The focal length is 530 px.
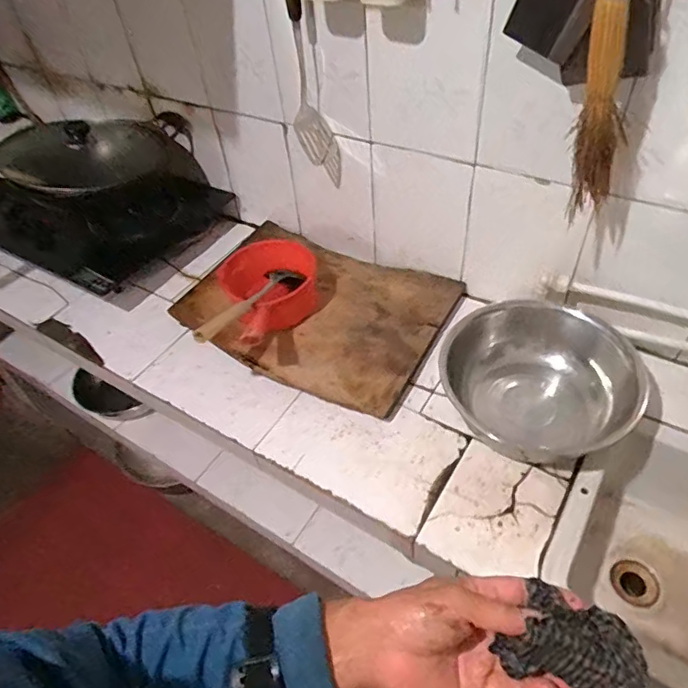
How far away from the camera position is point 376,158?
1053 millimetres

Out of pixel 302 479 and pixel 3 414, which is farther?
pixel 3 414

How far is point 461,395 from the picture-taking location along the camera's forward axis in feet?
3.047

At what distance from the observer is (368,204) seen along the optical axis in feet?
3.798

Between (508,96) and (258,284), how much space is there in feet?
1.853

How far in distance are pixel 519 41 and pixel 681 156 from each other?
0.879 feet

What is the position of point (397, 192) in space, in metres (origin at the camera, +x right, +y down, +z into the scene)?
(0.111, -0.313, 1.092)

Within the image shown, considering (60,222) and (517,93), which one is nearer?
(517,93)

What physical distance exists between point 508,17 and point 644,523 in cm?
83.6

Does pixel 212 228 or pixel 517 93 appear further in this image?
pixel 212 228

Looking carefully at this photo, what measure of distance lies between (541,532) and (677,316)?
1.432ft

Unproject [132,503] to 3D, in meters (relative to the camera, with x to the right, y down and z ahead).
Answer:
(-0.649, 0.490, 1.622)

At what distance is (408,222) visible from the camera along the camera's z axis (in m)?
1.130

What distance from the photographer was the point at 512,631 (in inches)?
15.54

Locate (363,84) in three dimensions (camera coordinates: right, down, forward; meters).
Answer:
(0.035, -0.463, 0.944)

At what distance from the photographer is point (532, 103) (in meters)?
0.797

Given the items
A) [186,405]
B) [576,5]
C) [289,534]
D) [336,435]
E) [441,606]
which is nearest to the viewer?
[441,606]

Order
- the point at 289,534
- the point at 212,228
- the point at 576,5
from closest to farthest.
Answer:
the point at 576,5, the point at 289,534, the point at 212,228

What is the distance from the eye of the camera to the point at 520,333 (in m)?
0.919

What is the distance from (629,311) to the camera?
0.917 metres

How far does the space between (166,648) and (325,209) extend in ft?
3.259

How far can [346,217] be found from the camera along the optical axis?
1.210 m

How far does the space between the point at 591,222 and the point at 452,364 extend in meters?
0.324
